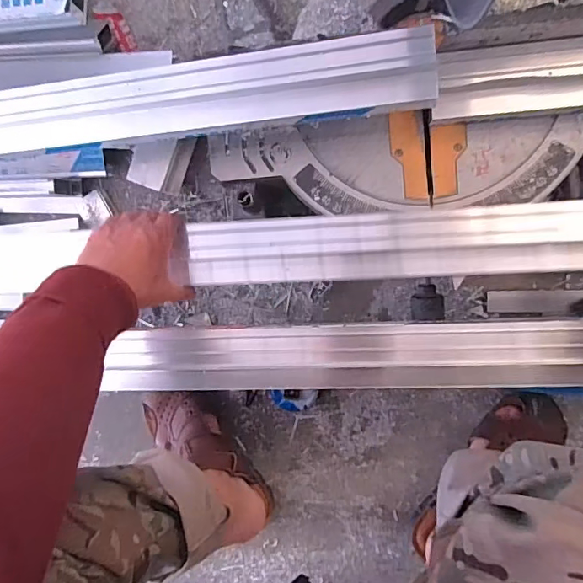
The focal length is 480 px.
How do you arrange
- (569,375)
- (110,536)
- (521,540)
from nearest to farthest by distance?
1. (521,540)
2. (110,536)
3. (569,375)

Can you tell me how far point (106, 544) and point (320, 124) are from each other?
45.9cm

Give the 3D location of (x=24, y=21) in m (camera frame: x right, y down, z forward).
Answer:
(-0.273, -0.276, 0.475)

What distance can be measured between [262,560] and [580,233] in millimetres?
599

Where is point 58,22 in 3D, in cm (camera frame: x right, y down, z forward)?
(-23.3, -27.0, 46.7)

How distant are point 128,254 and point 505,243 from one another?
0.415 m

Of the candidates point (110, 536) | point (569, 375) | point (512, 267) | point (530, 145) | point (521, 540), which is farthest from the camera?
point (569, 375)

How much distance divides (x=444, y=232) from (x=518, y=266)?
9.0cm

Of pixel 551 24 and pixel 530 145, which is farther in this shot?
pixel 530 145

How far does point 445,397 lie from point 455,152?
33.0 cm

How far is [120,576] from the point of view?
0.417 m

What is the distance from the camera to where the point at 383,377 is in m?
0.707

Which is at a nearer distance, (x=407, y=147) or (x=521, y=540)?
(x=521, y=540)

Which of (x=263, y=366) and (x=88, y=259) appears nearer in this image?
(x=88, y=259)

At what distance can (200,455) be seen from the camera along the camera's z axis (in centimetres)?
62.3

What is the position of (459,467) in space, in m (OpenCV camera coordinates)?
(0.179, 0.187, 0.525)

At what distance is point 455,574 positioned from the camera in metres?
0.303

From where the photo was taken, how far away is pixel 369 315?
0.671m

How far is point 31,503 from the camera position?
0.911 ft

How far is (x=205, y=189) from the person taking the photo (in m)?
0.686

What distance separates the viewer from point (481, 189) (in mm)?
514

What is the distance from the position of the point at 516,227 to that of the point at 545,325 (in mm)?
156

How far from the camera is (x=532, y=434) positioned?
611mm
